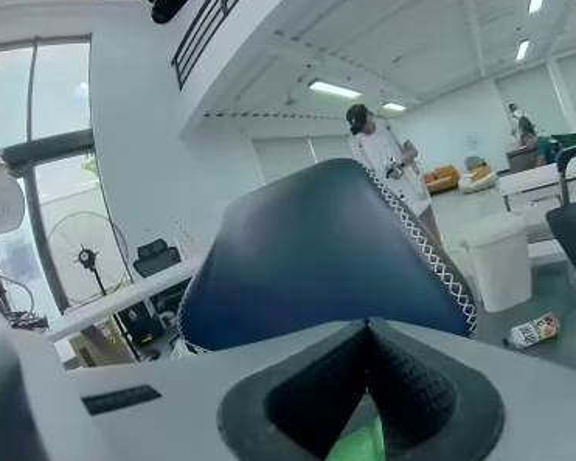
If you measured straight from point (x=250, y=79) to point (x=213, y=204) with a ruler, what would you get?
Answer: 75.1 inches
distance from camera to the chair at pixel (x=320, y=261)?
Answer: 11.0 inches
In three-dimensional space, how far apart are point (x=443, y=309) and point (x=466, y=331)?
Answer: 1.2 inches
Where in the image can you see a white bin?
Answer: (x=503, y=258)
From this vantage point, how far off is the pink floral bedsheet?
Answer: No pink floral bedsheet visible
